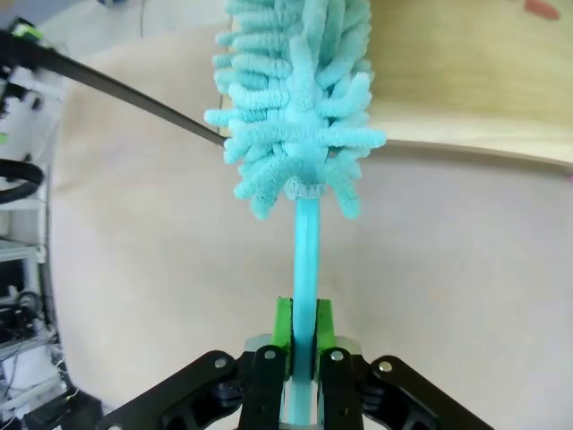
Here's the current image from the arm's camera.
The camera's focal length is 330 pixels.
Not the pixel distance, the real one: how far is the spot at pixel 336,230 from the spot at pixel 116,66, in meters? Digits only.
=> 0.435
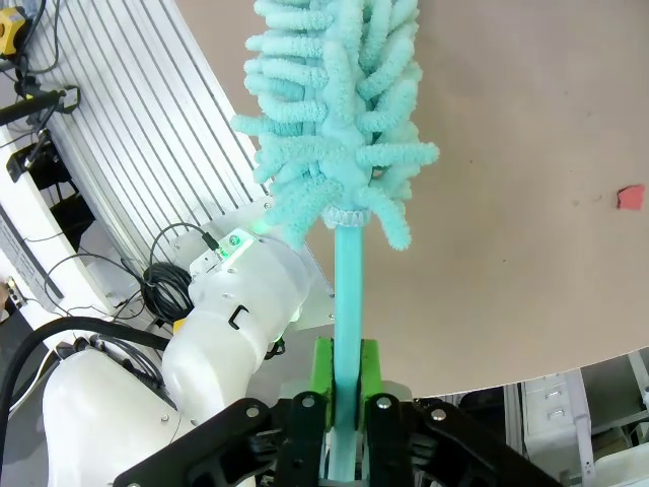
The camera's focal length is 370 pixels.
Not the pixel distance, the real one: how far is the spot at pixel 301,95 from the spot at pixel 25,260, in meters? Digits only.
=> 0.847
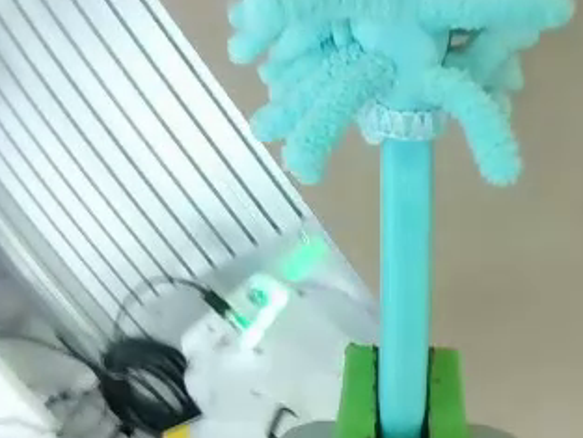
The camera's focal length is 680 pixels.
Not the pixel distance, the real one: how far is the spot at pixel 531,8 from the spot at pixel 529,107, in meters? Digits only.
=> 0.239
